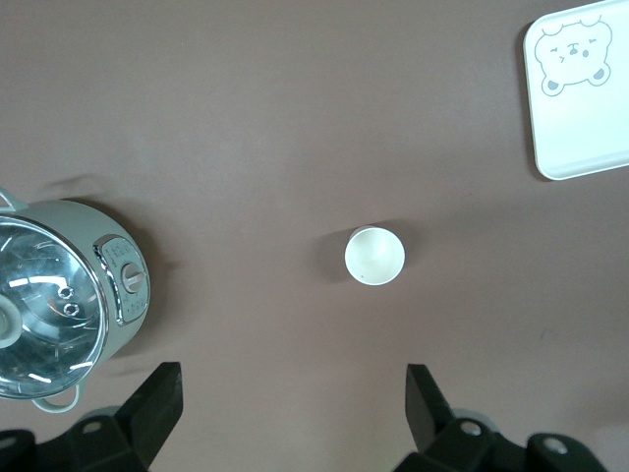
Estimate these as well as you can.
Q: What is the distance between the camera and pixel column 304, row 392 in millimeters? Tell me briefly.
A: Close to 629 millimeters.
Q: What's the distance from my viewpoint to pixel column 177, row 193 in millimeters? Tell me briefly.
A: Roughly 568 millimeters.
Q: Distance of pixel column 46, row 213 from camera < 300 millimeters?
A: no
Q: Give the 3D distance separating pixel column 177, row 193 and pixel column 46, row 213. Answer in millimeters. Tell me briefly.
A: About 165 millimeters, straight-line.
Q: Pixel column 275, row 99 is how far from the camera in millimeters? Answer in a sentence.
A: It's 538 millimeters away.
Q: Estimate how far pixel column 531, row 232 lies from pixel column 275, row 99 in the physical scene. Answer in millimeters. Answer in a sentence.
A: It comes to 425 millimeters.
Q: Pixel column 204, row 442 from pixel column 304, row 392, distance in millimeters? Tell me briefly.
A: Somewhere around 198 millimeters.
